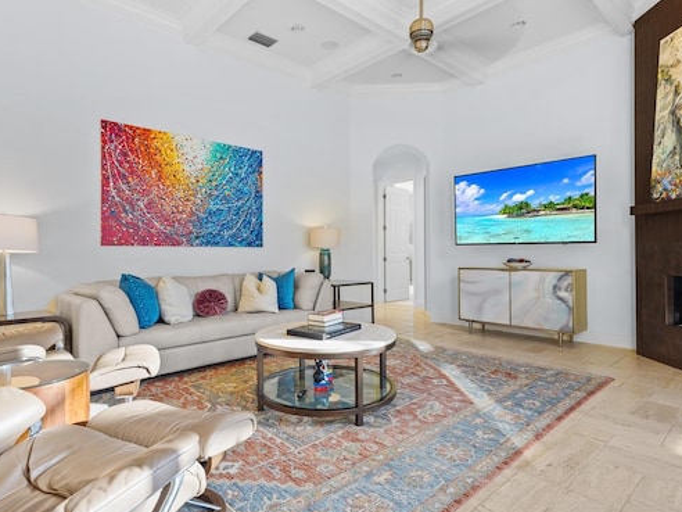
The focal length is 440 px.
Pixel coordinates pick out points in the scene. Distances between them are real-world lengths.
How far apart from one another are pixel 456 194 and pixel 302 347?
12.1ft

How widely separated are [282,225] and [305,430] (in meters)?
3.21

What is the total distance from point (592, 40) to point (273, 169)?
359 centimetres

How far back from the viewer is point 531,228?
4899 millimetres

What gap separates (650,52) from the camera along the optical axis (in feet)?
13.0

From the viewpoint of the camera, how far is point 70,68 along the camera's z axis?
3632 mm

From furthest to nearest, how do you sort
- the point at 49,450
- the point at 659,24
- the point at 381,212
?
1. the point at 381,212
2. the point at 659,24
3. the point at 49,450

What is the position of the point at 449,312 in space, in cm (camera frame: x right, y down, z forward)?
(140, 74, 573)

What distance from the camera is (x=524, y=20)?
432 centimetres

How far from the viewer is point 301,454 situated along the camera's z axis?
2105 millimetres

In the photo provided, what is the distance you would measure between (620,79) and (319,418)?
14.1 ft

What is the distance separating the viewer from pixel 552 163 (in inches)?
185

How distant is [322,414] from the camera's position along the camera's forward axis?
2430mm

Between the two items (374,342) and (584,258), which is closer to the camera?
(374,342)

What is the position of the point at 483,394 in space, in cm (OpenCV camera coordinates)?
(95, 94, 298)

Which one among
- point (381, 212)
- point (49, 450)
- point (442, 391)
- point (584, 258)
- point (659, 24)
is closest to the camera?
point (49, 450)

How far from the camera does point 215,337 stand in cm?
359

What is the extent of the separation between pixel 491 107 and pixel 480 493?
469cm

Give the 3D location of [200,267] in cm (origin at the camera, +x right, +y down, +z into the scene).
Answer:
(-146, 12, 448)

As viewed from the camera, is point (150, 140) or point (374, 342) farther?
point (150, 140)

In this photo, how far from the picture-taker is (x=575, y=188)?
4553 millimetres

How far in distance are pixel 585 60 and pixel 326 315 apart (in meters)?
3.96

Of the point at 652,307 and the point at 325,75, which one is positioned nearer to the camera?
the point at 652,307
